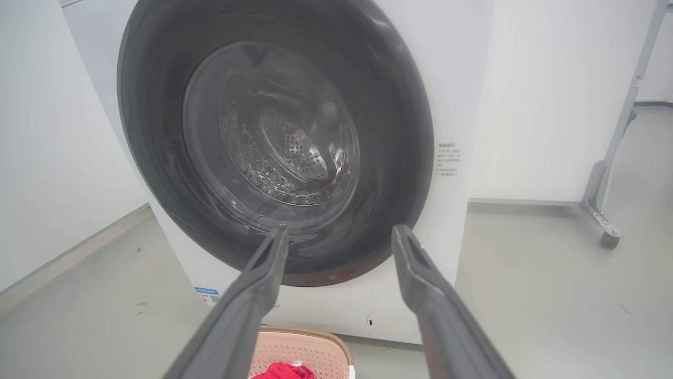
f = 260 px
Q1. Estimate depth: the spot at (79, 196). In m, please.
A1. 0.927 m

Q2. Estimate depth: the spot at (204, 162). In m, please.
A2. 0.446 m

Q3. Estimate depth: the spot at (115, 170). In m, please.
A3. 1.027 m

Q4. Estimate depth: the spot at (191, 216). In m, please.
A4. 0.439 m

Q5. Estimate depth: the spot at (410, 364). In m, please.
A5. 0.537 m

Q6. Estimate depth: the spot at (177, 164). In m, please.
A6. 0.413 m

